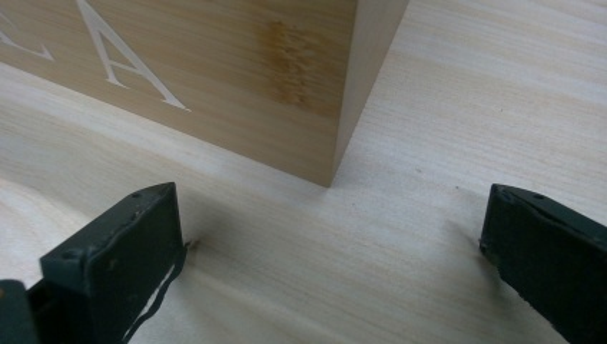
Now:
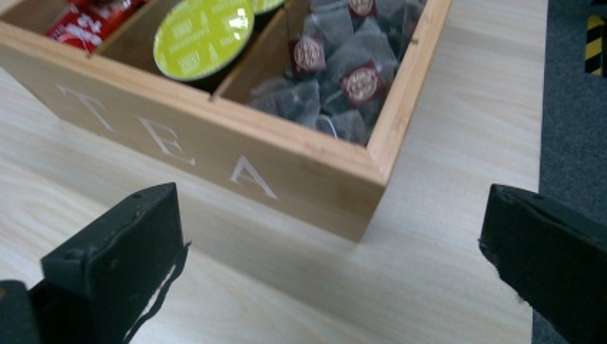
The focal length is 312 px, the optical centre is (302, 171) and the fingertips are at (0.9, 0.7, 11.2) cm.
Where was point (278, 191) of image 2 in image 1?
[178, 88]
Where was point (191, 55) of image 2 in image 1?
out of view
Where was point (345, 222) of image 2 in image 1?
[301, 142]
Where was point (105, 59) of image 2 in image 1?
out of view
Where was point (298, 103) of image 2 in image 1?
out of view
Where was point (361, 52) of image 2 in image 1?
out of view
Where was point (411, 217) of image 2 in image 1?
[416, 145]
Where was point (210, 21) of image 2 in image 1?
out of view
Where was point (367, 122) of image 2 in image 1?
out of view
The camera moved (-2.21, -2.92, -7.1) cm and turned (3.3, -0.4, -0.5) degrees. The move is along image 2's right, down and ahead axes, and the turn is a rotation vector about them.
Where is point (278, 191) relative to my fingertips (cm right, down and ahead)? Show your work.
Same point in image 1: (178, 88)
Lens distortion: small
Without the rotation = (178, 88) rotated by (-3.3, 0.4, 0.5) degrees = (183, 106)
Shift in x = 183 - 278 = -95 px
Pixels from centre = 183 - 302 = -119 px
Depth = (focal length * move right - pixels from centre * move ahead) / shift = (312 * (-2.21) - (-119) * (-7.1)) / (-95) = (-689.52 - 844.9) / (-95) = -1534.42 / (-95) = 16.2 cm
Right of the camera = (x - centre x) * depth / focal length = (278 - 302) * 16.2 / 312 = -1.2 cm
Down from the camera = (y - centre y) * depth / focal length = (191 - 171) * 16.2 / 312 = 1.0 cm
From the fingertips = (right, down, depth) - fingertips = (-1.2, 1.0, 16.2) - (0.9, 0.7, 11.2) = (-2.1, 0.3, 5.0) cm
Between the fingers? no
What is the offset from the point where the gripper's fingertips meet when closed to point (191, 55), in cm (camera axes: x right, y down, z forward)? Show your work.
Same point in image 1: out of view, so can't triangulate
Depth by eye: about 14.4 cm
Right of the camera = (x - centre x) * depth / focal length = (191 - 302) * 14.4 / 312 = -5.1 cm
Down from the camera = (y - centre y) * depth / focal length = (55 - 171) * 14.4 / 312 = -5.4 cm
From the fingertips = (right, down, depth) - fingertips = (-5.1, -5.4, 14.4) - (0.9, 0.7, 11.2) = (-6.0, -6.1, 3.2) cm
Between the fingers? no
